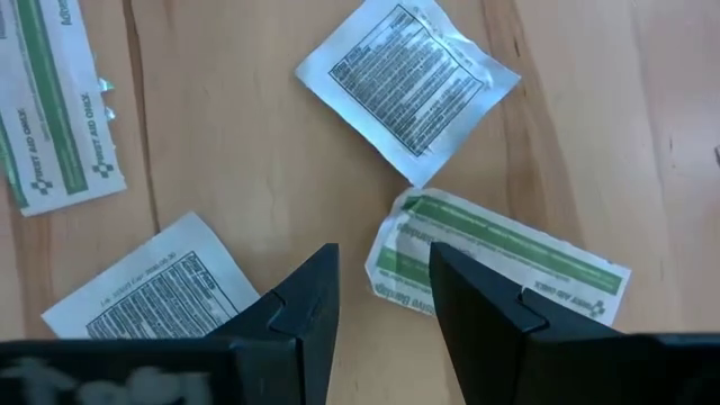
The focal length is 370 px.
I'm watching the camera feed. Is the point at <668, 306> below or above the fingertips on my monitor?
below
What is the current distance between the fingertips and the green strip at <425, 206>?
1.0 inches
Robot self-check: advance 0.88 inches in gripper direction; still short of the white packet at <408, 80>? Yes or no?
yes
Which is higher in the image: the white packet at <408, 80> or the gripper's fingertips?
the white packet at <408, 80>
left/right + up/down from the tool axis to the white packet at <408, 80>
right: 0.3 inches, then up: 2.0 inches
